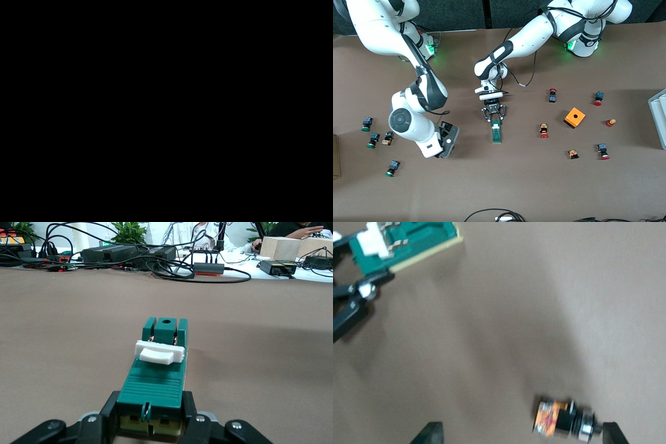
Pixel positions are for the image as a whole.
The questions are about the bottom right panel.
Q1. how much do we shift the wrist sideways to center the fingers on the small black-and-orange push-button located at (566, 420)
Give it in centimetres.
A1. About 4.1 centimetres right.

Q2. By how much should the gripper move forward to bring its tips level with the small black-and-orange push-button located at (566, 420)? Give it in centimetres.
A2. I'd say 13.2 centimetres.

